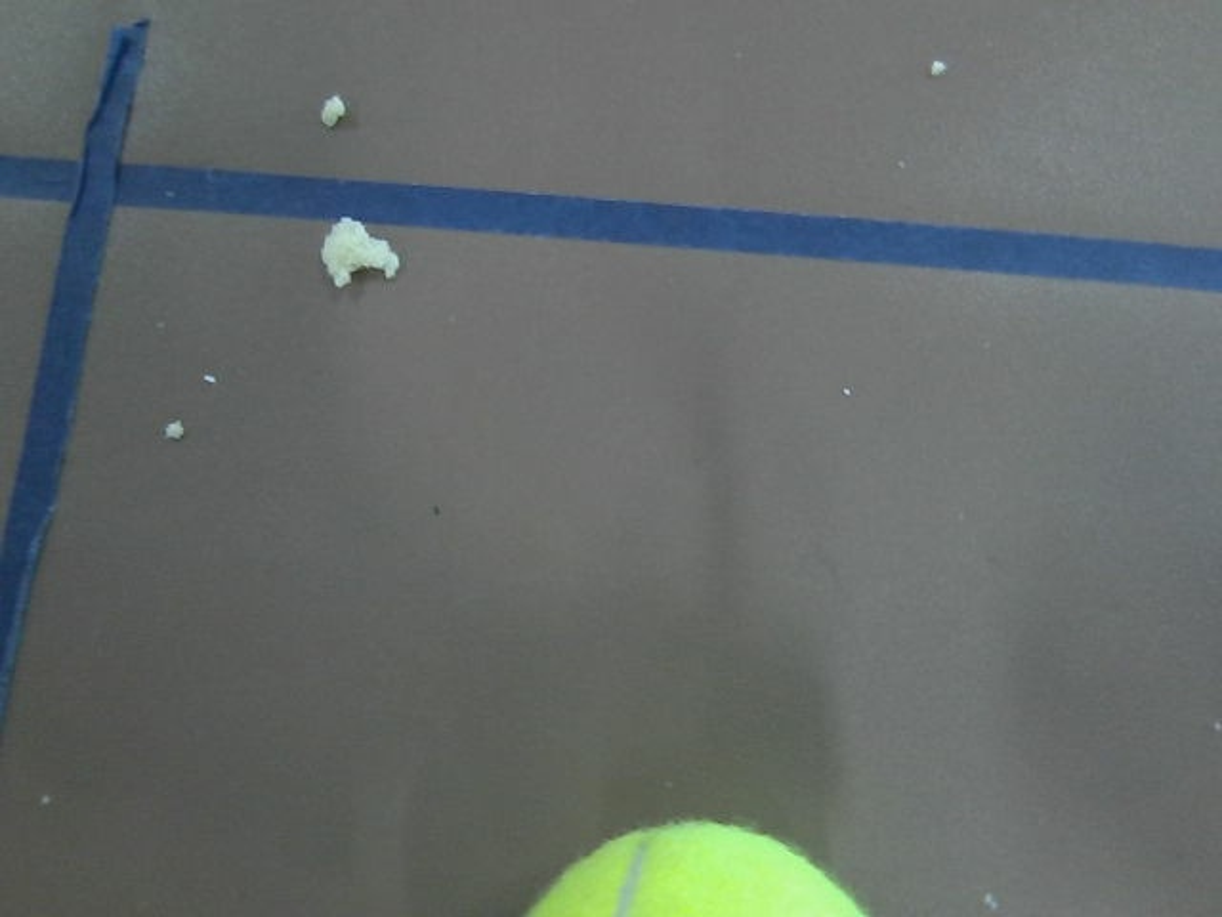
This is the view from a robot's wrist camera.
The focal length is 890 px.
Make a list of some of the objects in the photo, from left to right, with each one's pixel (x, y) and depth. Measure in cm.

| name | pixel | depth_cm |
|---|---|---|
| blue tape strip | [20, 178] | 20.1 |
| blue tape strip | [33, 501] | 19.0 |
| blue tape strip | [146, 186] | 20.0 |
| white crumb | [335, 109] | 20.1 |
| white crumb | [348, 247] | 19.6 |

